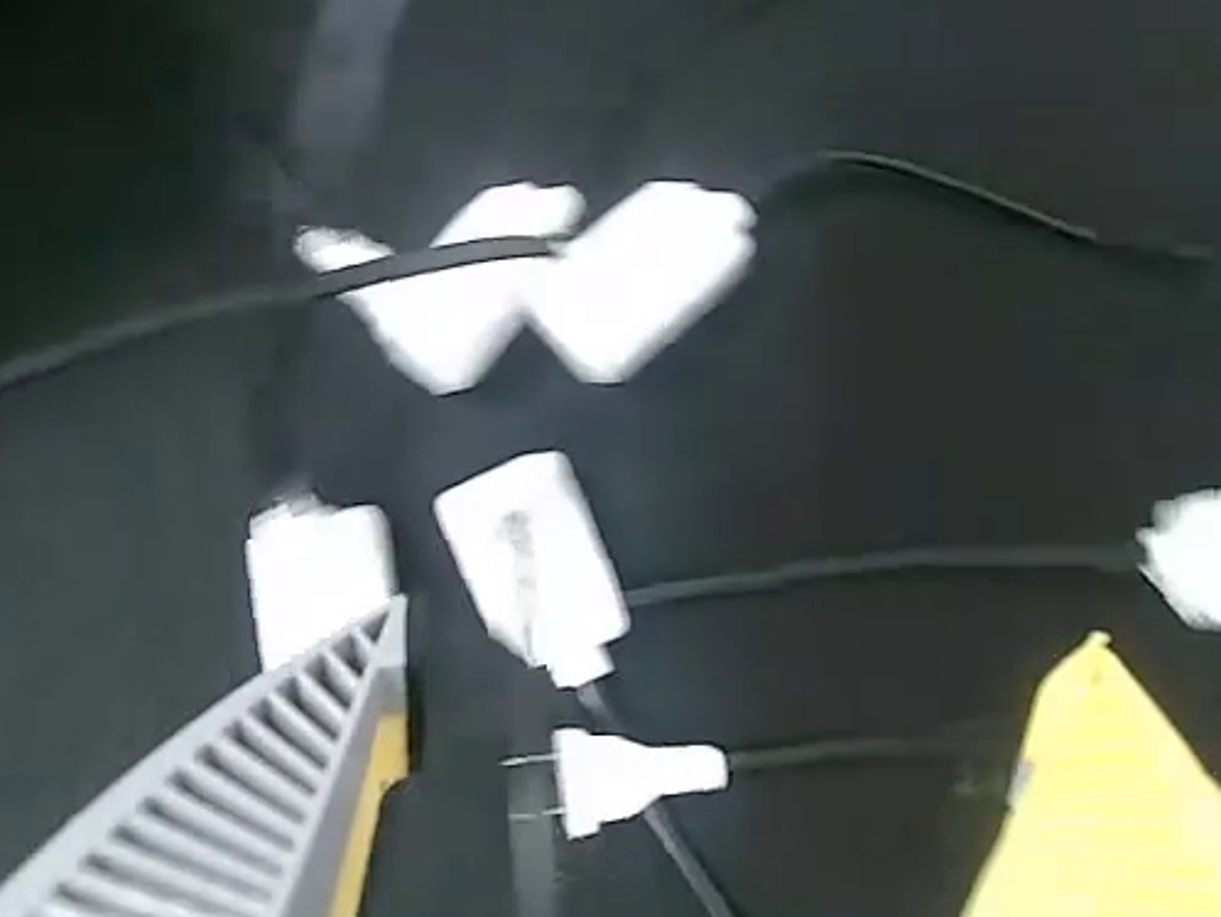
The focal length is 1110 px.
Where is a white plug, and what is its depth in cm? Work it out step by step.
Pixel: (614, 778)
Edges: (560, 783), (726, 783)
Size in pixels = 726 − 560 = 166 px
True size ≈ 4.0 cm
Distance from the camera = focal length × true size / size in pixels = 1110 × 4.0 / 166 = 26.7 cm
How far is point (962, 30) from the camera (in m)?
0.297
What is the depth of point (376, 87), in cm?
30.3
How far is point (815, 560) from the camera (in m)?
0.278
